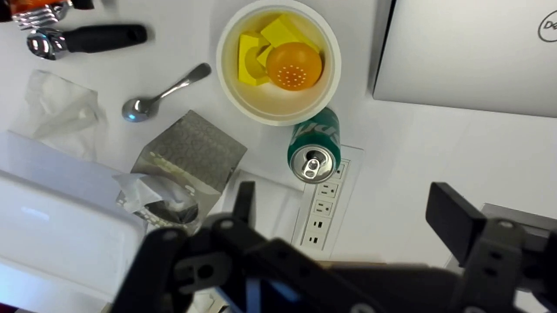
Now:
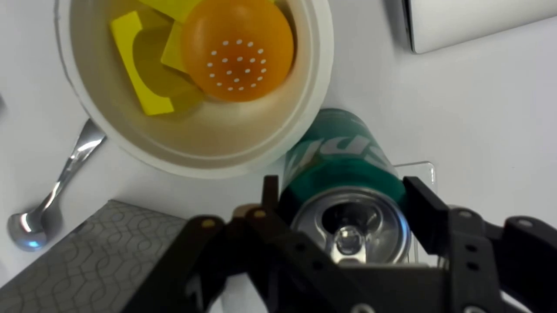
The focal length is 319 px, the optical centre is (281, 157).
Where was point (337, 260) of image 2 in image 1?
[305, 170]
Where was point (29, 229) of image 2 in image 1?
[137, 109]
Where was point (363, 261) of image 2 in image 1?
[315, 174]
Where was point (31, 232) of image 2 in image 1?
[137, 111]
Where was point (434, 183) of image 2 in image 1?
[361, 162]
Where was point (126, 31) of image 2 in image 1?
[248, 43]
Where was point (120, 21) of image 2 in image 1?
[247, 37]
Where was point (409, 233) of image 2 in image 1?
[334, 171]
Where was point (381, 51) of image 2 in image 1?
[360, 89]
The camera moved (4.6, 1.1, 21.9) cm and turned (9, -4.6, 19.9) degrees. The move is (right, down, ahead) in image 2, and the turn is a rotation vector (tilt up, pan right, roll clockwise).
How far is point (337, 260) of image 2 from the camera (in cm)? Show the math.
Same point in image 1: (305, 170)
Lens distortion: small
With the camera's turn undone = (305, 170) rotated by (-9, 4.6, -19.9) degrees = (343, 207)
Shift in y = 207 - 260 = -53 px
Pixels from centre = 207 - 157 = 50 px
Depth = (focal length * move down - pixels from centre * move ahead) / shift = (319 * 1.1 - 50 * 21.9) / (-53) = (350.9 - 1095) / (-53) = -744.1 / (-53) = 14.0 cm
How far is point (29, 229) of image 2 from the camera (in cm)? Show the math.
Same point in image 1: (137, 109)
Lens distortion: small
With the camera's turn undone = (137, 109) rotated by (-9, 4.6, -19.9) degrees = (167, 205)
Shift in x = 167 - 29 = 138 px
Pixels from centre = 167 - 281 = -114 px
Depth = (focal length * move right - pixels from centre * move ahead) / shift = (319 * 4.6 - (-114) * 21.9) / 138 = (1467.4 - (-2496.6)) / 138 = 3964 / 138 = 28.7 cm
